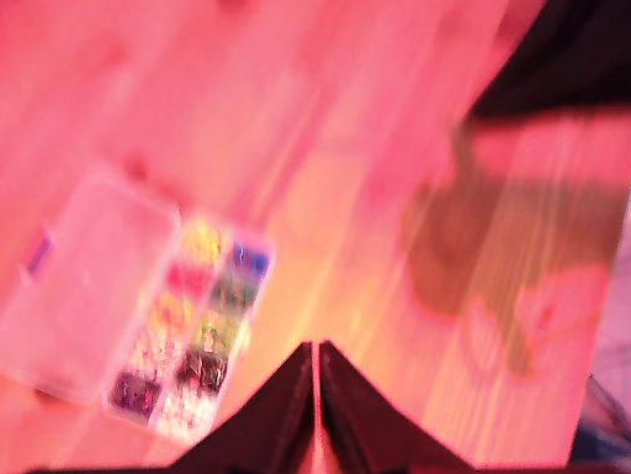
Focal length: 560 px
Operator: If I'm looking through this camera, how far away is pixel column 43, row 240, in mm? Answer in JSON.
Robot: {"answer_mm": 361}
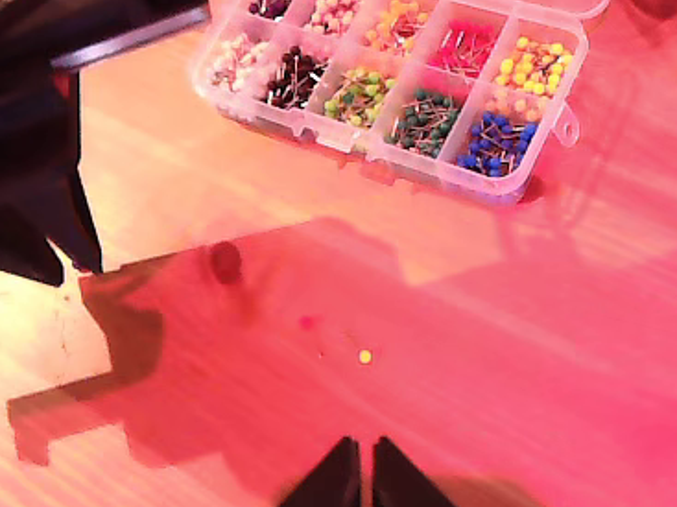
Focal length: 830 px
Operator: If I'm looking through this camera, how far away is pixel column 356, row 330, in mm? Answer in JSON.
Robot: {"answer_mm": 264}
